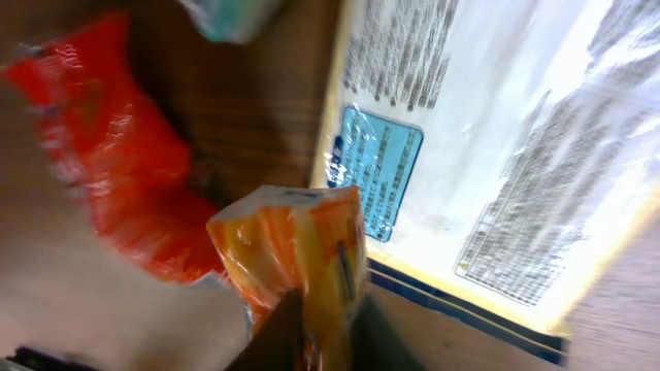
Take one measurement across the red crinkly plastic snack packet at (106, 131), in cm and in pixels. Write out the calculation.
Real span ≈ 12.9 cm
Edges: (64, 40), (177, 282)
Apparent span = √((177 - 64)² + (282 - 40)²) = 267 px
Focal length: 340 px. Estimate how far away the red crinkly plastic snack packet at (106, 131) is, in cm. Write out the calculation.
Depth = focal length × real span / apparent span = 340 × 12.9 / 267 = 16.4 cm
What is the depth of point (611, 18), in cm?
8.8
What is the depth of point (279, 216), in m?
0.093
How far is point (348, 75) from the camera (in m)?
0.125
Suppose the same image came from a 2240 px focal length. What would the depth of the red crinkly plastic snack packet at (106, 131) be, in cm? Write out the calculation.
Depth = focal length × real span / apparent span = 2240 × 12.9 / 267 = 108.2 cm
